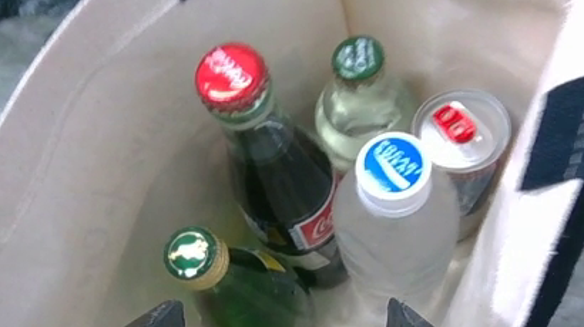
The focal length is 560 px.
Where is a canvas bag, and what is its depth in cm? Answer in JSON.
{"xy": [494, 0], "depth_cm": 24.6}
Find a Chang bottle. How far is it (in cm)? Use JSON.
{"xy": [365, 101], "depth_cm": 30.6}
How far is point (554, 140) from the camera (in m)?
0.173
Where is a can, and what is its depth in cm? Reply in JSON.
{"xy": [463, 125], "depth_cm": 30.4}
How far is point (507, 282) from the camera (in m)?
0.173
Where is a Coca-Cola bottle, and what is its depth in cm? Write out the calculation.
Position in the image: (282, 179)
Edge pixels: (232, 187), (316, 145)
Span in pixels = √((316 - 232)² + (187 - 145)²) = 94 px
Actual span ≈ 4.7 cm
Distance = focal length × actual span / span in pixels = 560 × 4.7 / 94 = 28.0 cm
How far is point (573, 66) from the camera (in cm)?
18.5
